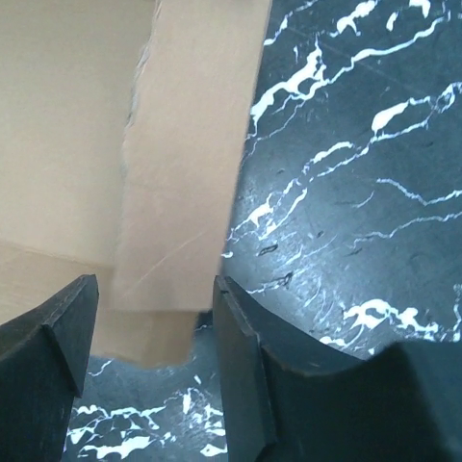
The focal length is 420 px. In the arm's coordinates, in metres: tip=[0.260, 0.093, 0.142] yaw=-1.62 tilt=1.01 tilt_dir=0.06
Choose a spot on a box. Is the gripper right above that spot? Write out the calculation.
Box: at (7, 161)
Where the gripper would land: (174, 286)
Gap right in the image: about -0.136 m
Gap up in the image: about 0.092 m
Image right, in the arm's axes = (cos(yaw), sin(yaw)) = (cos(-1.62), sin(-1.62)) = (-0.049, -0.999)
Image up, in the arm's axes = (-sin(yaw), cos(yaw)) = (0.999, -0.049)
Move = gap right * image right + gap up * image up = -0.136 * (-0.049, -0.999) + 0.092 * (0.999, -0.049) = (0.099, 0.131) m
Target = tip + move = (0.260, 0.093) + (0.099, 0.131) = (0.359, 0.224) m
Distance to move = sqrt(0.099^2 + 0.131^2) = 0.164 m
Lined up (within 0.02 m)? 0.164 >= 0.02, so no
